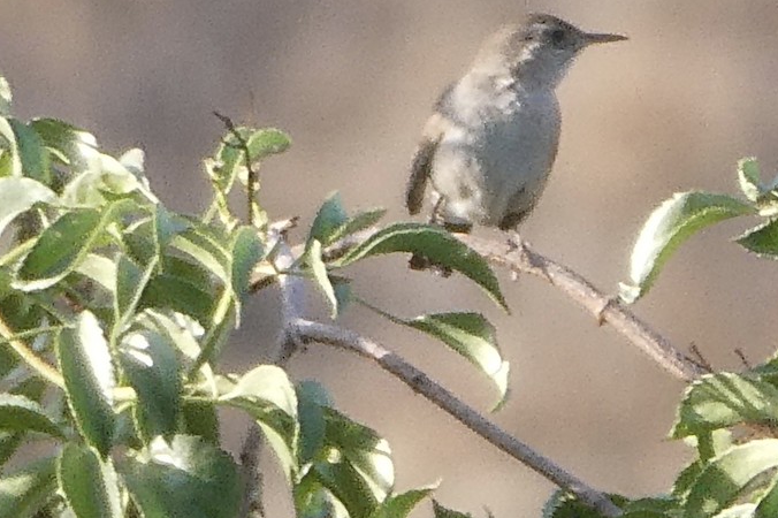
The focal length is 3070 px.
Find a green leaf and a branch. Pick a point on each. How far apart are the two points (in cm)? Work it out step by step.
Green leaf: at (429, 251), depth: about 110.5 cm
Branch: at (468, 420), depth: about 112.1 cm
Difference in the image plane: about 6.4 cm
Depth difference = 112.1 - 110.5 = 1.6 cm
Total distance = sqrt(difference in the image plane^2 + depth difference^2) = sqrt(6.4^2 + 1.6^2) = 6.6 cm
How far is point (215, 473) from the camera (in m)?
1.030
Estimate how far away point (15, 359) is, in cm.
111.4
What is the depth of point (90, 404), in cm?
101.5
